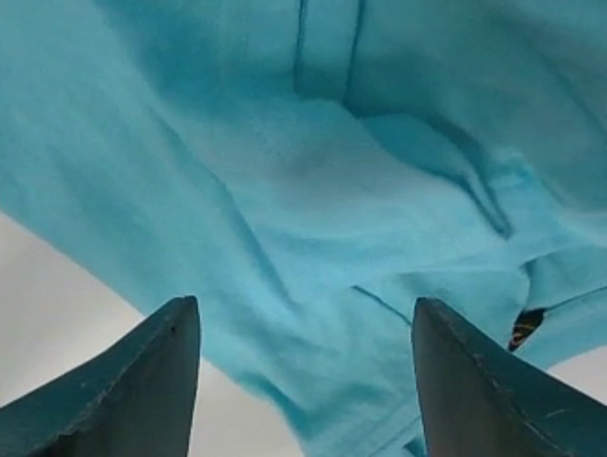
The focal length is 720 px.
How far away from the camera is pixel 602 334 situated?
0.740ft

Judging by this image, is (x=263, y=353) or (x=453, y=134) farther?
(x=263, y=353)

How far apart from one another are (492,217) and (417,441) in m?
0.119

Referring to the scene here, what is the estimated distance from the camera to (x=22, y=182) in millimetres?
232

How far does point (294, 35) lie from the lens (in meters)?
0.173

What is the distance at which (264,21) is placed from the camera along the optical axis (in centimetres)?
17.1

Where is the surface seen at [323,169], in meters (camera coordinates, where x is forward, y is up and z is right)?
(0.184, 0.015, 0.005)

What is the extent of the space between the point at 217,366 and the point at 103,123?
10.9 centimetres

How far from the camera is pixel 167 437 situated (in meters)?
0.116

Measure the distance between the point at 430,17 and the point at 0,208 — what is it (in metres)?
0.158

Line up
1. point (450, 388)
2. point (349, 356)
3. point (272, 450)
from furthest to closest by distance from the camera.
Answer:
point (272, 450) → point (349, 356) → point (450, 388)

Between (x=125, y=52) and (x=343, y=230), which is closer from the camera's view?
(x=125, y=52)

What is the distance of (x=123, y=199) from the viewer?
0.756 feet

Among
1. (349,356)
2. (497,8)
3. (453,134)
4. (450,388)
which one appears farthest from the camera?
(349,356)

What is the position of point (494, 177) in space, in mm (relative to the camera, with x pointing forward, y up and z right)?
(186, 13, 50)

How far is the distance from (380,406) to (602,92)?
0.146m

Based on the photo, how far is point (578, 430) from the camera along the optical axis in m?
0.076

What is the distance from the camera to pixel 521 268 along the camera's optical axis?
209mm

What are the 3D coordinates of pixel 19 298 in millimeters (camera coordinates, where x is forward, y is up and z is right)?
(274, -27, -109)

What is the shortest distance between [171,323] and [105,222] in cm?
12.6

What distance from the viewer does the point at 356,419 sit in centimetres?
26.4

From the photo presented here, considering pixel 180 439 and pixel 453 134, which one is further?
pixel 453 134

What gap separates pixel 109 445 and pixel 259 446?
0.805 feet
